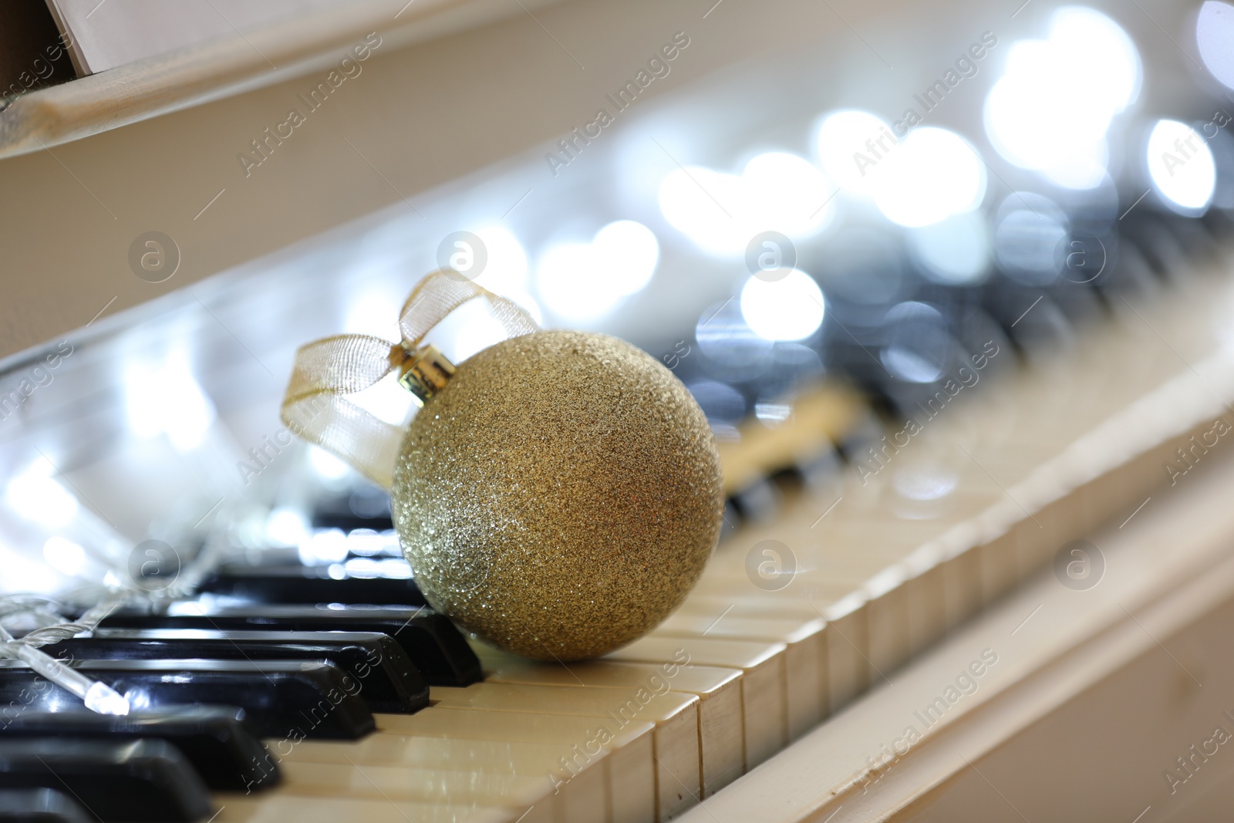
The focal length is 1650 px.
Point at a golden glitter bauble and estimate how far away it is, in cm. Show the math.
Pixel: (559, 495)
Endpoints: (426, 596), (688, 394)
Apparent size = sqrt((688 - 426)**2 + (596 - 394)**2) = 331 px
Real size ~ 5.8 cm
Depth = focal length * real size / apparent size = 1650 * 5.8 / 331 = 28.9 cm
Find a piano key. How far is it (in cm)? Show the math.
Pixel: (395, 623)
Endpoints: (106, 619), (473, 653)
Apparent size = sqrt((473 - 106)**2 + (653 - 619)**2) = 369 px
Real size ~ 6.9 cm
Depth = focal length * real size / apparent size = 1650 * 6.9 / 369 = 30.9 cm
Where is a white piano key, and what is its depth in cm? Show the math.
Pixel: (645, 676)
Endpoints: (479, 649), (743, 728)
Apparent size = sqrt((743 - 479)**2 + (728 - 649)**2) = 276 px
Real size ~ 5.0 cm
Depth = focal length * real size / apparent size = 1650 * 5.0 / 276 = 29.9 cm
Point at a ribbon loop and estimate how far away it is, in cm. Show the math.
Pixel: (369, 368)
Endpoints: (300, 437), (480, 286)
Apparent size = sqrt((480 - 300)**2 + (437 - 286)**2) = 235 px
Real size ~ 4.5 cm
Depth = focal length * real size / apparent size = 1650 * 4.5 / 235 = 31.6 cm
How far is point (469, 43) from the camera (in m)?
0.400
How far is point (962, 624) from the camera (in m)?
0.376
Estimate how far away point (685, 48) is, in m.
0.447
